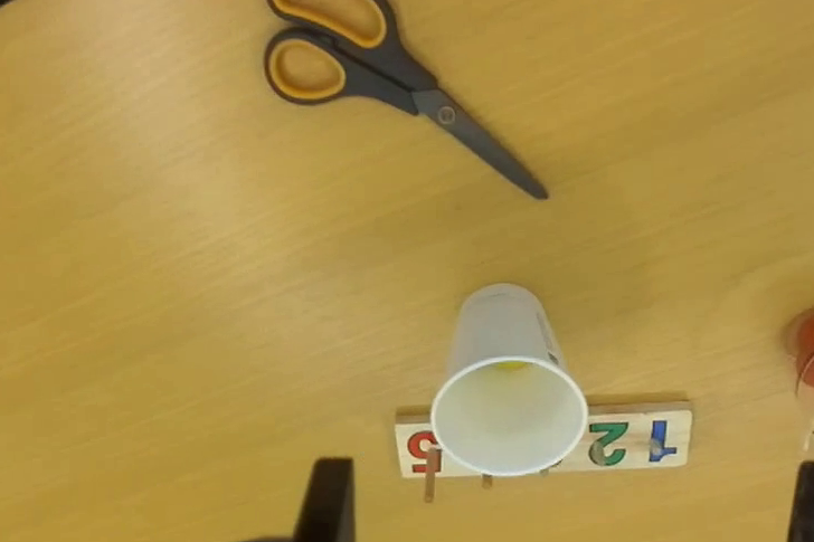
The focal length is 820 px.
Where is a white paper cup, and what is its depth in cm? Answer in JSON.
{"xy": [510, 402], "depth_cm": 53.4}
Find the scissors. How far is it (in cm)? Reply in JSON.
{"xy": [356, 45], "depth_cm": 45.3}
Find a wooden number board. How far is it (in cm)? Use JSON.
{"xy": [639, 434], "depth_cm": 60.0}
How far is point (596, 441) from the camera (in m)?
0.61
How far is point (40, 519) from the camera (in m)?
0.70
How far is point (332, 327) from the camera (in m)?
0.57
